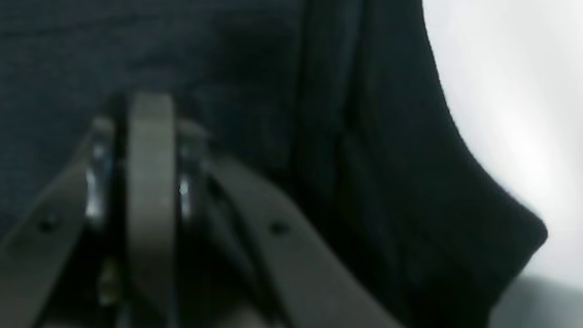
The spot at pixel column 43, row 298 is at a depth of 6.6 centimeters.
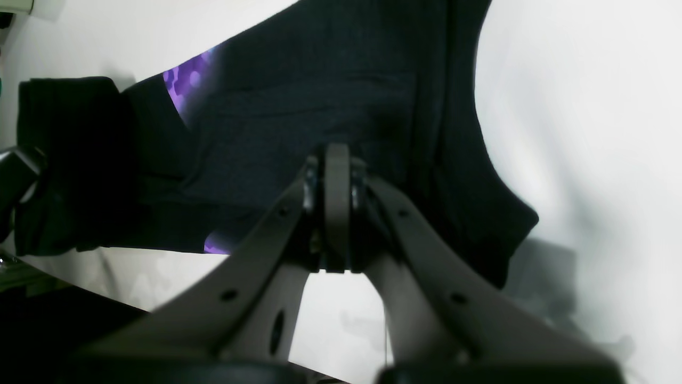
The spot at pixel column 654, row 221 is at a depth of 14.1 centimeters.
